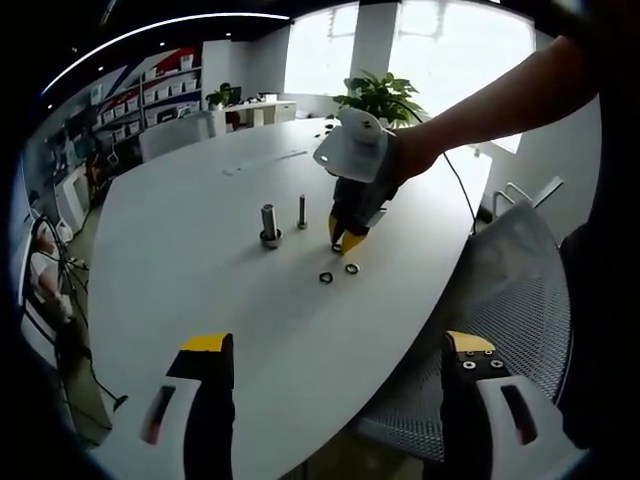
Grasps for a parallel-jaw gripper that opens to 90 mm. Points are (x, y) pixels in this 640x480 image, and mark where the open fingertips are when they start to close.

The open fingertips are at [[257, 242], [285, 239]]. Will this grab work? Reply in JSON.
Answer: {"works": false, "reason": "misses"}

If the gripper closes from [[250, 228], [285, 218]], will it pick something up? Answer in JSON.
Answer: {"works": true}

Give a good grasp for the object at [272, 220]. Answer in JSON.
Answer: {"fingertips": [[256, 226], [282, 223]]}

